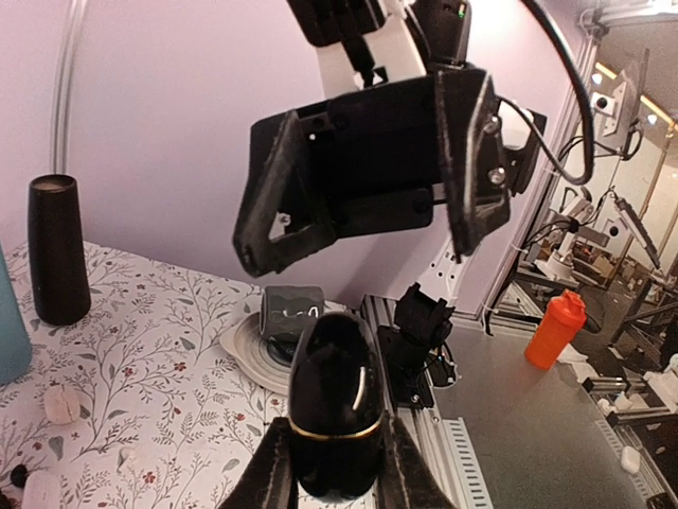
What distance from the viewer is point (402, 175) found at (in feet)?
0.523

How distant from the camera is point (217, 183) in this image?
26.29 inches

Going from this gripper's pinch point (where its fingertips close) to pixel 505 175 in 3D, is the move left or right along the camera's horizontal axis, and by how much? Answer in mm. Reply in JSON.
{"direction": "right", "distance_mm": 69}

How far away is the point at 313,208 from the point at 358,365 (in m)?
0.092

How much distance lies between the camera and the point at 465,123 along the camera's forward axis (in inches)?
3.94

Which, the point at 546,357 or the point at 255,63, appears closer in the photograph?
the point at 255,63

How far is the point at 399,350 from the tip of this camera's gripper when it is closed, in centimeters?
49.1

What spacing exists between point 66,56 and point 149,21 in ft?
0.658

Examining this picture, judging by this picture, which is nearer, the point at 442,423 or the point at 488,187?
the point at 488,187

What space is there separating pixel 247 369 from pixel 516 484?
0.416m

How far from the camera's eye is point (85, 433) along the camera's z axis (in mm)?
308

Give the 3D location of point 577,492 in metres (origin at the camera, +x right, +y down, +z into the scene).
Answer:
(0.368, 0.369, 0.376)

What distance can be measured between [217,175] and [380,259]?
0.372 m

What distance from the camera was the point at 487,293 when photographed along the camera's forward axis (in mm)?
784

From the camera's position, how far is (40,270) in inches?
15.33

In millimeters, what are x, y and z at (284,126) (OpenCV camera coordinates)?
(-21, -50, 140)

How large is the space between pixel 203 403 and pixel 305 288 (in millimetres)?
228

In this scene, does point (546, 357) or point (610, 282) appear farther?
point (610, 282)

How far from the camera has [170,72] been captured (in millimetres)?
576

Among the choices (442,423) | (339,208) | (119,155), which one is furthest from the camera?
(119,155)

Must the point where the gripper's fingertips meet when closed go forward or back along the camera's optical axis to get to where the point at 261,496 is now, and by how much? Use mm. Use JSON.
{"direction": "back", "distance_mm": 37}

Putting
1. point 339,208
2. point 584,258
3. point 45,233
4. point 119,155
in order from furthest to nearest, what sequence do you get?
1. point 584,258
2. point 119,155
3. point 45,233
4. point 339,208

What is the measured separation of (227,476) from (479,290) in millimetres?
653

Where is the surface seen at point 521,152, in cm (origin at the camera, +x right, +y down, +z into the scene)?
(25.5, -13.3, 43.8)

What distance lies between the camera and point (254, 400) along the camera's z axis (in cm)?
44.5

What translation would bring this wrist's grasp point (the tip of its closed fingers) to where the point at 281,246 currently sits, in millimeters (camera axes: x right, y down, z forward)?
(-19, -53, 31)

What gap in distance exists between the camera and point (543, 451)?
1.488 feet
